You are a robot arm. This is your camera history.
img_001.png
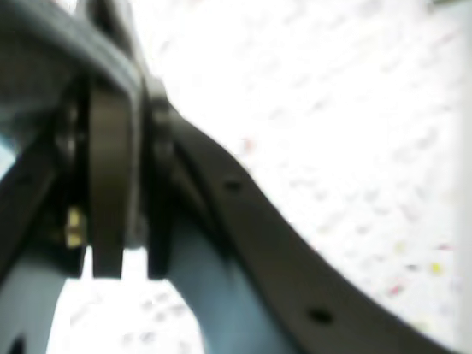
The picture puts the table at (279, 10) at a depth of 32.5 centimeters.
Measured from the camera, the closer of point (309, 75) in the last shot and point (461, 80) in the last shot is point (309, 75) in the last shot.
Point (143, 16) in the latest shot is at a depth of 26.4 centimeters.
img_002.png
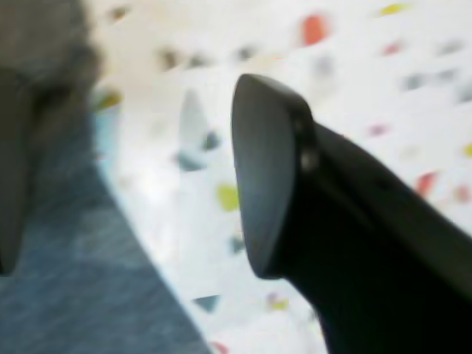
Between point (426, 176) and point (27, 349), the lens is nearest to point (27, 349).
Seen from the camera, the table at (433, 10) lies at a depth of 18.6 centimeters.
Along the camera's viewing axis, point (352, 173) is 8.3 centimeters out.
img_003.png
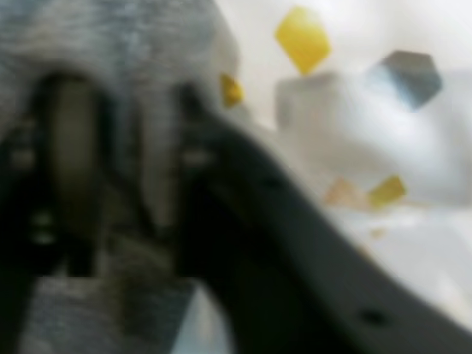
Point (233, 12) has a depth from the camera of 10.4 centimeters.
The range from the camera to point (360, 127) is 11.8 centimeters.
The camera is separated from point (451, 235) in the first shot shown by 43.7 centimeters.
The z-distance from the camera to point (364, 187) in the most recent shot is 12.3 centimeters.
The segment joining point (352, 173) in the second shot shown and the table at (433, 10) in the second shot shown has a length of 12.9 centimeters.
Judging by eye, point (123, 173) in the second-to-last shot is 15.4 centimeters from the camera.
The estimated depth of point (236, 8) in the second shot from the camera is 15.5 centimeters.
